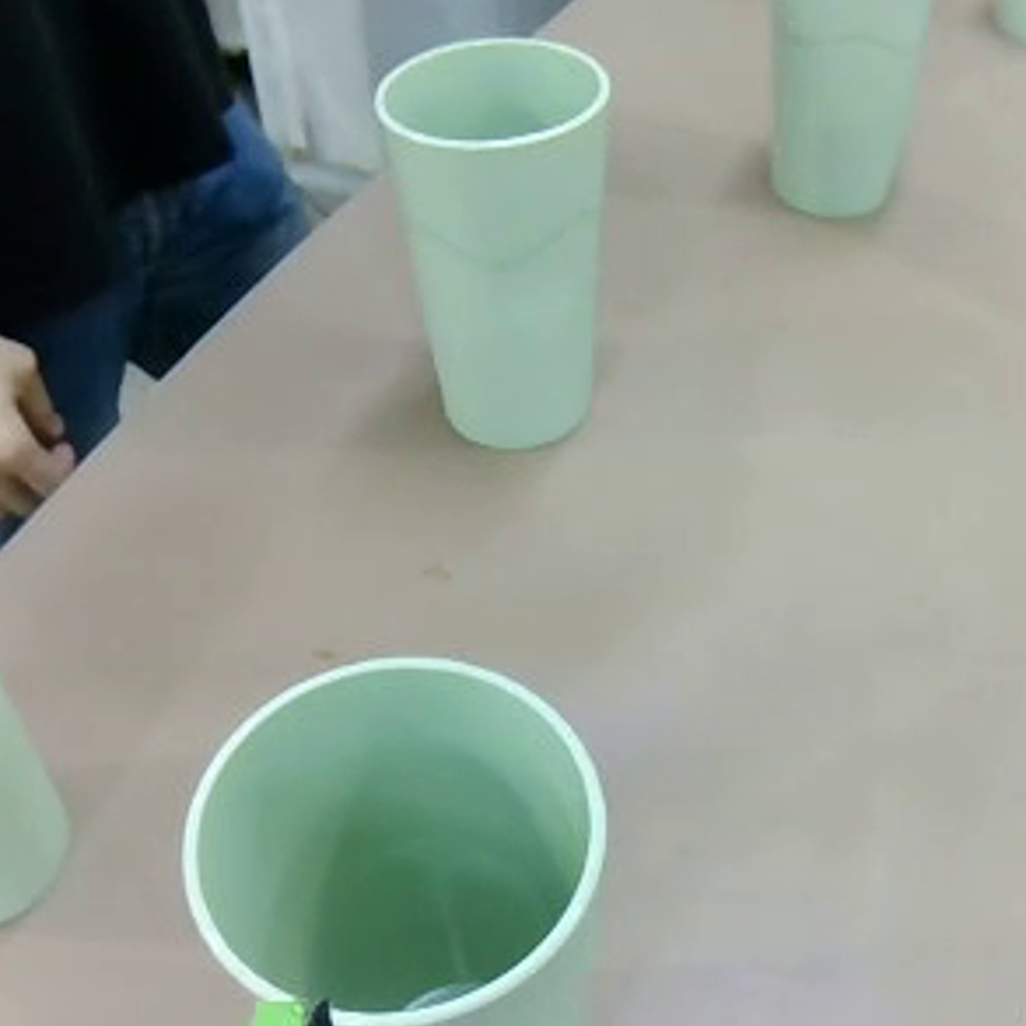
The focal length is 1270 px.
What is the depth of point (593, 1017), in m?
0.40
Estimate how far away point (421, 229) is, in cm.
46.9
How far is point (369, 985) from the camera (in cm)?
35.3
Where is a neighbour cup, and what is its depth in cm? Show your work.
Pixel: (534, 355)
Endpoints: (411, 243), (600, 243)
Span in the image = 600 - 411 = 189 px
True span ≈ 7.5 cm
Depth = focal length · true span / span in the image = 1270 · 7.5 / 189 = 50.4 cm
